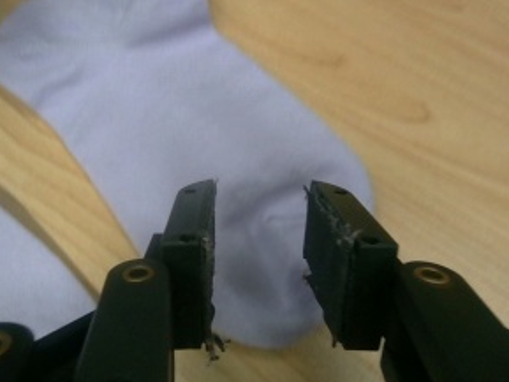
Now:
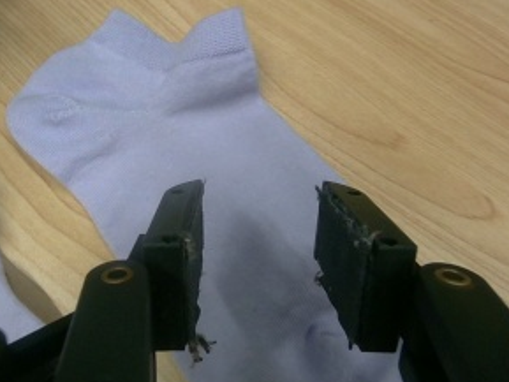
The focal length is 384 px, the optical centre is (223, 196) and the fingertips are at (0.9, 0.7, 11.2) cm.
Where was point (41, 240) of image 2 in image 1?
[13, 158]
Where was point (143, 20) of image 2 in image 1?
out of view
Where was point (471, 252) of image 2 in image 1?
[408, 149]
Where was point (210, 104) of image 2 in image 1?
[167, 36]
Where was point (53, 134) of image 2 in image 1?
[23, 66]
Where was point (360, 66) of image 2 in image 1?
[304, 0]
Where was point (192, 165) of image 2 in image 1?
[158, 92]
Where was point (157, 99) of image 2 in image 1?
[117, 33]
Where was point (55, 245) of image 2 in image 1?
[27, 163]
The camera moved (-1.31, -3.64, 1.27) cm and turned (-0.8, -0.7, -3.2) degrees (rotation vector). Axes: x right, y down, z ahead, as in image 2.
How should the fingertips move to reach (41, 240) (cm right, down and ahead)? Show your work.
Match in image 1: (13, 158)
Lens distortion: small
With the camera's turn undone = (13, 158) rotated by (0.8, 0.7, 3.2) degrees = (21, 141)
Disparity in y = 141 - 240 = -99 px
Pixels from centre = 141 - 196 = -55 px
Depth = (focal length · move down - pixels from centre · move ahead) / disparity = (384 · (-3.64) - (-55) · 1.27) / (-99) = (-1397.76 - (-69.85)) / (-99) = -1327.91 / (-99) = 13.4 cm
Right of the camera = (x - centre x) · depth / focal length = (41 - 223) · 13.4 / 384 = -6.4 cm
Down from the camera = (y - centre y) · depth / focal length = (240 - 196) · 13.4 / 384 = 1.5 cm
Offset = (right, down, depth) - fingertips = (-6.4, 1.5, 13.4) - (0.9, 0.7, 11.2) = (-7.3, 0.8, 2.2) cm
Between the fingers? no
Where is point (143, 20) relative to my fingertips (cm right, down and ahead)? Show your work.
Match in image 1: out of view, so can't triangulate
Estimated depth ≈ 17.4 cm
Right of the camera = (x - centre x) · depth / focal length = (143 - 223) · 17.4 / 384 = -3.6 cm
Down from the camera = (y - centre y) · depth / focal length = (20 - 196) · 17.4 / 384 = -8.0 cm
Offset = (right, down, depth) - fingertips = (-3.6, -8.0, 17.4) - (0.9, 0.7, 11.2) = (-4.5, -8.7, 6.2) cm
Between the fingers? no
